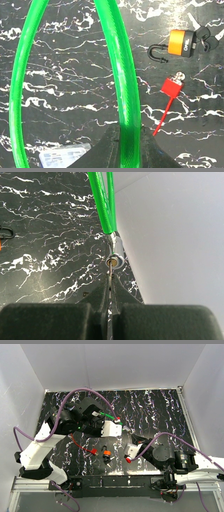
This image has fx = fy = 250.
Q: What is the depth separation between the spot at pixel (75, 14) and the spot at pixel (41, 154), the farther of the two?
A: Around 4.0 inches
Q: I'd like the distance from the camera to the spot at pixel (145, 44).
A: Around 18.8 inches
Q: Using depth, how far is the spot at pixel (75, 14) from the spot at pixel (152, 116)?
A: Around 10.4 inches
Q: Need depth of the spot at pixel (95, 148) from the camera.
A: Around 4.0 inches
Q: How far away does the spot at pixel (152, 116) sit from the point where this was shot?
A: Around 20.1 inches
